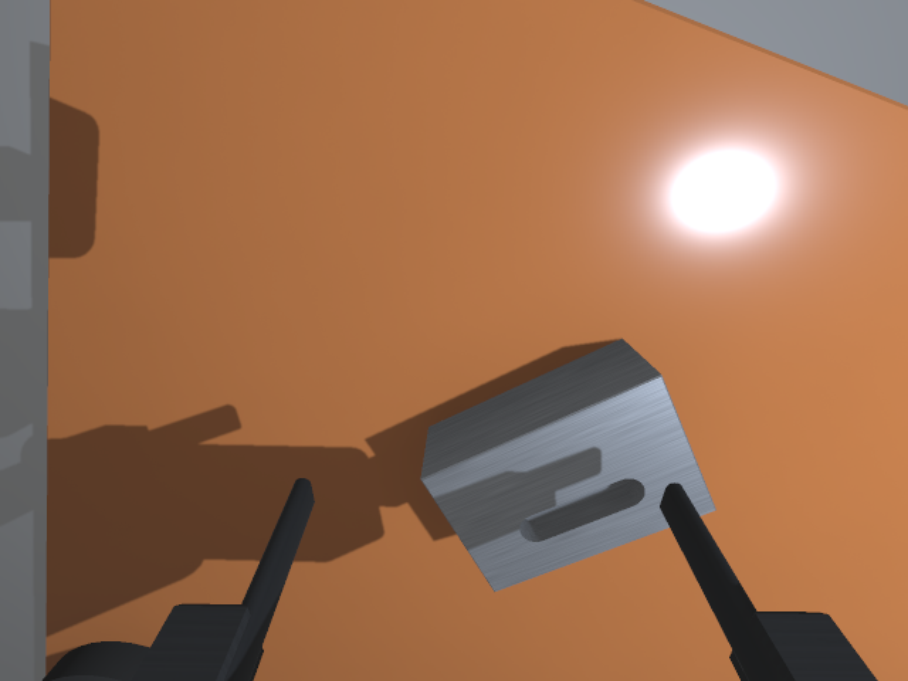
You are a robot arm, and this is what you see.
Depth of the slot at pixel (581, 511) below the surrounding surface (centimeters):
1.1 centimeters
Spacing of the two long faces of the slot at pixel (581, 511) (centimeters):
1.2 centimeters
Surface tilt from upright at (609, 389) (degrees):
1 deg
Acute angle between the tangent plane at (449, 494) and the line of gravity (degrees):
90 deg
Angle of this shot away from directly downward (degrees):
19 deg
